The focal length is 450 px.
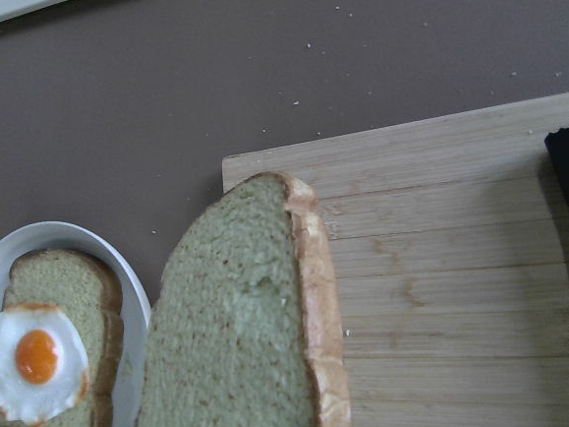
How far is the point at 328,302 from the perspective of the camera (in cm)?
15.1

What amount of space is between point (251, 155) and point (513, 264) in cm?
18.0

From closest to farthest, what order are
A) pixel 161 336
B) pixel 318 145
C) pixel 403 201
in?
1. pixel 161 336
2. pixel 403 201
3. pixel 318 145

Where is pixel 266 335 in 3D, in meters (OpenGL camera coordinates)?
(-0.006, -0.040, -0.150)

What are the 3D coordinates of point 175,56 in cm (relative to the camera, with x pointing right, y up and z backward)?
(-9.2, 13.2, -38.3)

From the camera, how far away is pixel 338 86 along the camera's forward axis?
32.2cm

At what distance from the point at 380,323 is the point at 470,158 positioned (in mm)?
108

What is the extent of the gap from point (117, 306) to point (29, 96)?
0.254 metres

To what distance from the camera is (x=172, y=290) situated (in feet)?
0.598

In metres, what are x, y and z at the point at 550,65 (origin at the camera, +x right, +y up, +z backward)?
(0.158, 0.088, -0.271)

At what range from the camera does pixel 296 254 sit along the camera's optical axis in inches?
5.96

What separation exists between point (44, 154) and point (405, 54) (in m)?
0.339

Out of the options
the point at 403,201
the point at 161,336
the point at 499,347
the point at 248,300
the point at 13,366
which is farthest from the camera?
the point at 13,366

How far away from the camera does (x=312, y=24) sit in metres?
0.336

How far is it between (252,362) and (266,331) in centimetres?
1.2

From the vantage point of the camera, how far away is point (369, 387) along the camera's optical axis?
26.6cm

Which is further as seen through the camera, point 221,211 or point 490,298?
point 490,298

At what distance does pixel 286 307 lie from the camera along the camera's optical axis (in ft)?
0.486

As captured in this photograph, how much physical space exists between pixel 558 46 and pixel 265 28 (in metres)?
0.199

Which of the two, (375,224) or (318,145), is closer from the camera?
(375,224)

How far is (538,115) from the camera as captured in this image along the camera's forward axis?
25.5 cm

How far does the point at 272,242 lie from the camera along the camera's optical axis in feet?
0.521

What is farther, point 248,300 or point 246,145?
point 246,145
